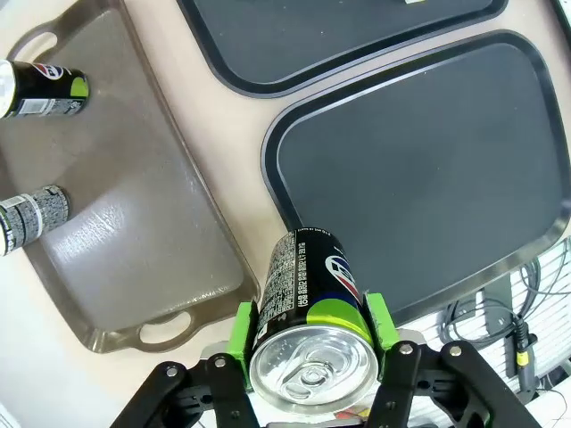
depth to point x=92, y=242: 34 cm
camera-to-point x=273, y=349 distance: 11 cm
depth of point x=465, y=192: 31 cm
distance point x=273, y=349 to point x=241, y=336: 2 cm
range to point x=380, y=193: 31 cm
